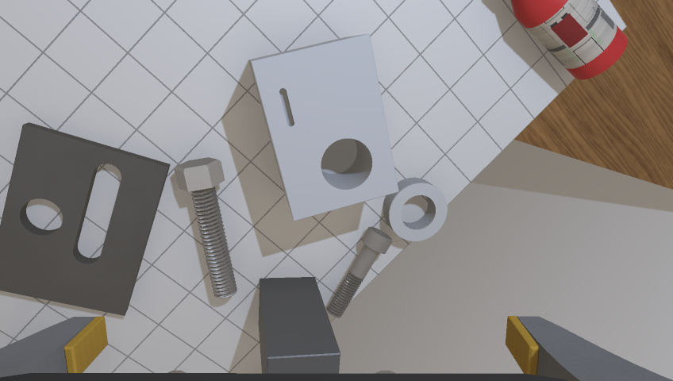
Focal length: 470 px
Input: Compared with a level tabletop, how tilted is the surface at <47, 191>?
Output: About 0°.
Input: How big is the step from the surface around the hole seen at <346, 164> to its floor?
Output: About 4.6 cm.
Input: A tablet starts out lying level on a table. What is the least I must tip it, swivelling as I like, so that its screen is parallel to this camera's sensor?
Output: About 20°.
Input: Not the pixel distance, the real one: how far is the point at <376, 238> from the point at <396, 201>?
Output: About 3.6 cm.
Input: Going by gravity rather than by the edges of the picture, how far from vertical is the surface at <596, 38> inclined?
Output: About 81°.
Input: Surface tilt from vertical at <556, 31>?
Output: About 42°.
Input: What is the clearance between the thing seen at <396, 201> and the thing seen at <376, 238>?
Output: About 0.6 cm.
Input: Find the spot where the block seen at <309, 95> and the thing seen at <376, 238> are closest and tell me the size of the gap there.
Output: About 4.9 cm.
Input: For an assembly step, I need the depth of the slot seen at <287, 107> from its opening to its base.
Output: About 0.6 cm.
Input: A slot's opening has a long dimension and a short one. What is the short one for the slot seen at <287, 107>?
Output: About 0.5 cm.
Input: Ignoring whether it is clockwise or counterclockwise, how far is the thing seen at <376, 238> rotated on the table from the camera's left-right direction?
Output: About 60°.
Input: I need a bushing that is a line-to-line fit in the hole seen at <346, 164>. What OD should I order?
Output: About 3.7 cm.
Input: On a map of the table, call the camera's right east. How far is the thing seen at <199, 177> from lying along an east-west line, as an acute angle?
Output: About 83°.
